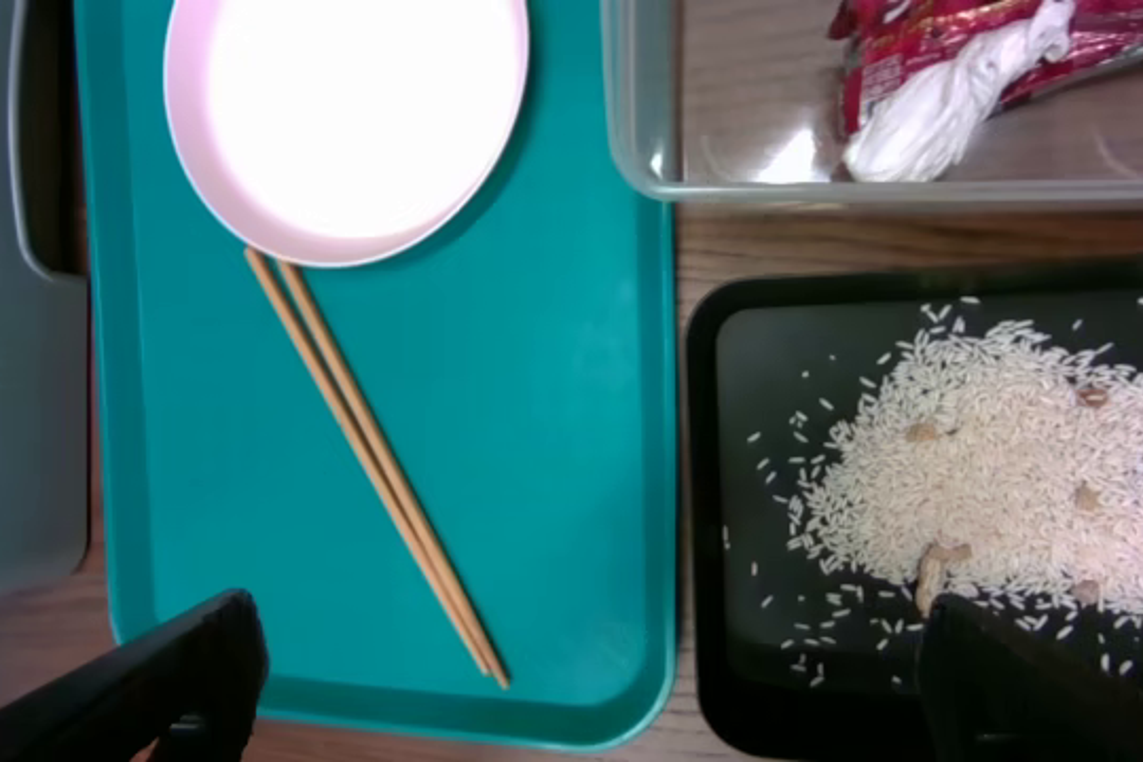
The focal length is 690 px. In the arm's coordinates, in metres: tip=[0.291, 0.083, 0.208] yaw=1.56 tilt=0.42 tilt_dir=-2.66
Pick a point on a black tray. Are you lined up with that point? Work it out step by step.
Black tray: at (733, 528)
Where the gripper would land: (688, 433)
Error right in the picture ≈ 0.019 m
Error up in the picture ≈ -0.044 m
Picture right, in the arm's axes = (cos(yaw), sin(yaw)) = (cos(1.56), sin(1.56)) = (0.011, 1.000)
Picture up, in the arm's axes = (-sin(yaw), cos(yaw)) = (-1.000, 0.011)
Move = error right × picture right + error up × picture up = 0.019 × (0.011, 1.000) + (-0.044) × (-1.000, 0.011) = (0.044, 0.019) m
New position = tip + move = (0.291, 0.083) + (0.044, 0.019) = (0.335, 0.102) m
Distance to move = √(0.044² + 0.019²) = 0.048 m
Lined up (within 0.02 m)? 0.048 ≥ 0.02, so no
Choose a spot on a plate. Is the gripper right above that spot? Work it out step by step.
Plate: at (341, 117)
Where the gripper would land: (688, 433)
Error right in the picture ≈ -0.170 m
Error up in the picture ≈ 0.146 m
Picture right, in the arm's axes = (cos(yaw), sin(yaw)) = (cos(1.56), sin(1.56)) = (0.011, 1.000)
Picture up, in the arm's axes = (-sin(yaw), cos(yaw)) = (-1.000, 0.011)
Move = error right × picture right + error up × picture up = -0.170 × (0.011, 1.000) + 0.146 × (-1.000, 0.011) = (-0.148, -0.168) m
New position = tip + move = (0.291, 0.083) + (-0.148, -0.168) = (0.143, -0.085) m
Distance to move = √((-0.148)² + (-0.168)²) = 0.224 m
Lined up (within 0.02 m)? 0.224 ≥ 0.02, so no
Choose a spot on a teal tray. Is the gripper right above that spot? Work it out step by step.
Teal tray: at (574, 424)
Where the gripper would land: (688, 433)
Error right in the picture ≈ -0.053 m
Error up in the picture ≈ 0.000 m
Picture right, in the arm's axes = (cos(yaw), sin(yaw)) = (cos(1.56), sin(1.56)) = (0.011, 1.000)
Picture up, in the arm's axes = (-sin(yaw), cos(yaw)) = (-1.000, 0.011)
Move = error right × picture right + error up × picture up = -0.053 × (0.011, 1.000) + 0.000 × (-1.000, 0.011) = (-0.001, -0.053) m
New position = tip + move = (0.291, 0.083) + (-0.001, -0.053) = (0.290, 0.030) m
Distance to move = √((-0.001)² + (-0.053)²) = 0.053 m
Lined up (within 0.02 m)? 0.053 ≥ 0.02, so no
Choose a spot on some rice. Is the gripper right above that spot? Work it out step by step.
Rice: at (1019, 458)
Where the gripper would land: (688, 433)
Error right in the picture ≈ 0.132 m
Error up in the picture ≈ -0.007 m
Picture right, in the arm's axes = (cos(yaw), sin(yaw)) = (cos(1.56), sin(1.56)) = (0.011, 1.000)
Picture up, in the arm's axes = (-sin(yaw), cos(yaw)) = (-1.000, 0.011)
Move = error right × picture right + error up × picture up = 0.132 × (0.011, 1.000) + (-0.007) × (-1.000, 0.011) = (0.008, 0.132) m
New position = tip + move = (0.291, 0.083) + (0.008, 0.132) = (0.299, 0.215) m
Distance to move = √(0.008² + 0.132²) = 0.132 m
Lined up (within 0.02 m)? 0.132 ≥ 0.02, so no
